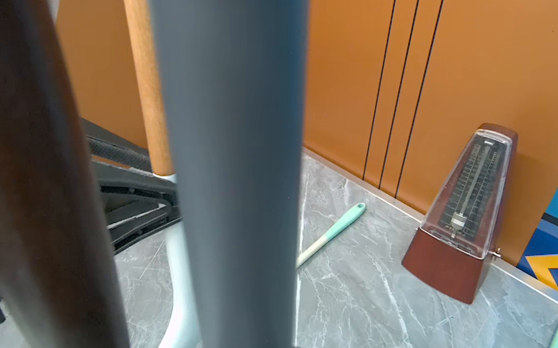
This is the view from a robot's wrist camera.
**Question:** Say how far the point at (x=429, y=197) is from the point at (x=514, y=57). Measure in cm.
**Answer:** 24.2

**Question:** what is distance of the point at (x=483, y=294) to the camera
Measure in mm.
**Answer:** 490

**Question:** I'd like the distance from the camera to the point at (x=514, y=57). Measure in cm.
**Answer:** 47.1

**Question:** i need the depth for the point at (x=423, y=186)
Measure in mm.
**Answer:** 634

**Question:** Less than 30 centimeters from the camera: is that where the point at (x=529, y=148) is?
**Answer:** no

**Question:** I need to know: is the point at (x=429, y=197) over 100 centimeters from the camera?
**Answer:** no

